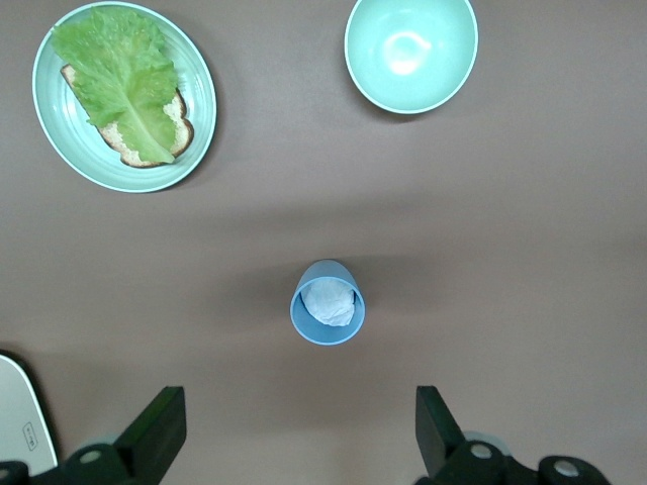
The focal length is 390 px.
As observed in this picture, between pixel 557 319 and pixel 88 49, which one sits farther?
pixel 557 319

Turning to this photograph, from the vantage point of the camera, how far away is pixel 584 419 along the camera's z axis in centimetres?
57.9

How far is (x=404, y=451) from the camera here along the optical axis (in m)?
0.589

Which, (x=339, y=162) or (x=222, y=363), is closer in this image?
(x=339, y=162)

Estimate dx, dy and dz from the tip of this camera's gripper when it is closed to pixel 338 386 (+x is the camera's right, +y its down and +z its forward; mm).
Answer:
(27, 137, 393)

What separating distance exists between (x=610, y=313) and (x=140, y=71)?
2.175 ft

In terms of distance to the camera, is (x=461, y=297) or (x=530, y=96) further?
(x=461, y=297)

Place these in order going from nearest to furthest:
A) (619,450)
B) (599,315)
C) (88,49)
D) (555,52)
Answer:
(88,49), (555,52), (599,315), (619,450)

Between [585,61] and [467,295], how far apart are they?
311mm

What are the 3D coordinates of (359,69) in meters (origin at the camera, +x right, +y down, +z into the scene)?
(0.036, -0.193, 0.424)

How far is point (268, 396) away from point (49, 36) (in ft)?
1.668

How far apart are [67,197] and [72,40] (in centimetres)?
18.0

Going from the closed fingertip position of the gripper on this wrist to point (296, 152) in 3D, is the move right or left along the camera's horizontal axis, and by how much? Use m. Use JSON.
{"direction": "left", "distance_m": 0.026}

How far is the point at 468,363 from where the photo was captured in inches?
21.67

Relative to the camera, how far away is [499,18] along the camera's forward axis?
43.7 centimetres

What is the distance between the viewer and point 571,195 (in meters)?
0.490

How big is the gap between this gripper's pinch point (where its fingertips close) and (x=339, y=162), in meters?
0.353

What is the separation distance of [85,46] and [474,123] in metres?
0.442

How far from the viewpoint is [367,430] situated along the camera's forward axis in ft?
1.896

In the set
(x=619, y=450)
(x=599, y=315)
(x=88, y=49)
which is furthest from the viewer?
(x=619, y=450)

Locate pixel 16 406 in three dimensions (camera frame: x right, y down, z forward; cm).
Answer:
(-42.5, 21.9, 53.4)

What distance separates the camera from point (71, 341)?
1.748ft

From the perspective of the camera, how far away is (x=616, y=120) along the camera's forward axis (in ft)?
1.533

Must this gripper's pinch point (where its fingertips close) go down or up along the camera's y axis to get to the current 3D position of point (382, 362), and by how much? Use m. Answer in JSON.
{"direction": "down", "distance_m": 0.099}

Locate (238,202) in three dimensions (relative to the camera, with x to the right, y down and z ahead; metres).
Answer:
(-0.110, -0.055, 0.487)

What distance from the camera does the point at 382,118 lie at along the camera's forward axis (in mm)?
463

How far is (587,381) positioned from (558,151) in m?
0.337
